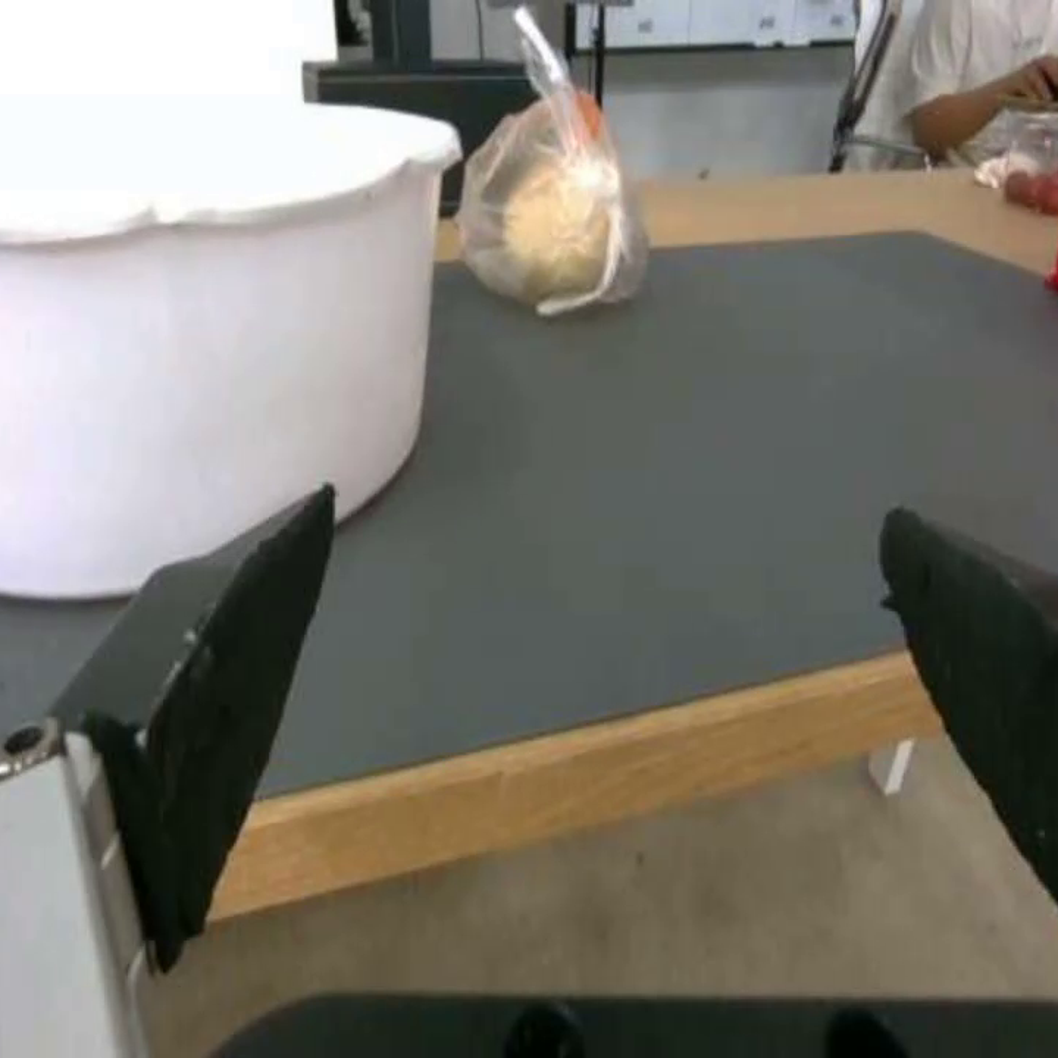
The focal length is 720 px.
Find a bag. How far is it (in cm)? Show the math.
Location: (548, 215)
Opposite edges: (462, 194), (609, 139)
Size in the image = √((609 − 462)² + (194 − 139)²) = 157 px
Actual size ≈ 9.1 cm
Distance from the camera = focal length × actual size ÷ size in the image = 720 × 9.1 ÷ 157 = 41.7 cm
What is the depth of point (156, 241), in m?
0.188
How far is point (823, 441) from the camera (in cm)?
31.9
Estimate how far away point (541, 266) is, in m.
0.425
